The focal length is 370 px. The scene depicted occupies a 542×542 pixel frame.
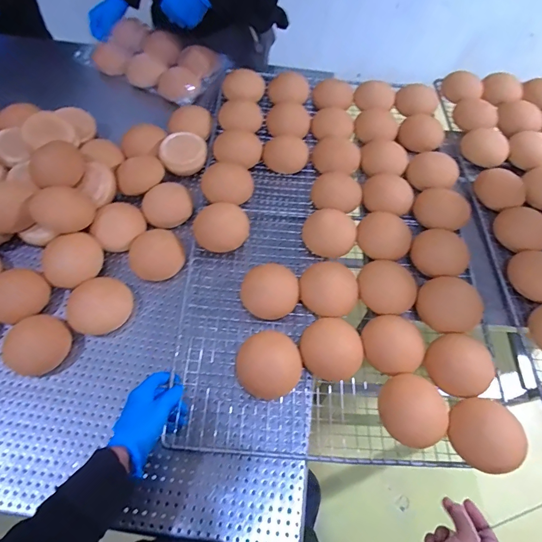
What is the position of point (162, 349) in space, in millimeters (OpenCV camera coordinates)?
(-183, 132, 623)

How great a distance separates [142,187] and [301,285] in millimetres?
382

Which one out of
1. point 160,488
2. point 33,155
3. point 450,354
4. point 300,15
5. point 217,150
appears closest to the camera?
point 160,488

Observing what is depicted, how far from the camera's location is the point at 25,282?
2.114 feet

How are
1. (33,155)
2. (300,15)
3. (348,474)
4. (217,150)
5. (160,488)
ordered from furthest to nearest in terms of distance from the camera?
(300,15) → (348,474) → (217,150) → (33,155) → (160,488)

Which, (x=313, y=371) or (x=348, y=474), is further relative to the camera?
(x=348, y=474)

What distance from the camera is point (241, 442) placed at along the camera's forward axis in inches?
21.60

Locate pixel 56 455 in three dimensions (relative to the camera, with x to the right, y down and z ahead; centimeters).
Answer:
(-31.4, 27.0, 53.9)

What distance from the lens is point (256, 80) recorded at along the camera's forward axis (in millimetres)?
902

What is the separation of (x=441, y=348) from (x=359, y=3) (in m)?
1.904

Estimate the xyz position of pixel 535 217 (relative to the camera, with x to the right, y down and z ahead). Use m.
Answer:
(0.521, -0.105, 0.725)

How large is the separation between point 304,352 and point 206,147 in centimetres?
48.5

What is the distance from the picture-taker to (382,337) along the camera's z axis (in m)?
0.595

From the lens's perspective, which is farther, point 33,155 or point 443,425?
point 33,155

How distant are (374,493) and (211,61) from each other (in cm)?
140.4

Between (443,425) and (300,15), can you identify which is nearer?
(443,425)

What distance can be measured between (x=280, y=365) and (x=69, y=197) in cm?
49.6

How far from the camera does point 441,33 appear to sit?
6.625 ft

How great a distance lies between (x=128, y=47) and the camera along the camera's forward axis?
0.954 metres

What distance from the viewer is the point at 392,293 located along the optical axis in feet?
2.096

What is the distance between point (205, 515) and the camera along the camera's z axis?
0.506 m

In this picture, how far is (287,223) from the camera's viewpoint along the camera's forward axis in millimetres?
756

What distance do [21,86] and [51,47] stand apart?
6.85 inches
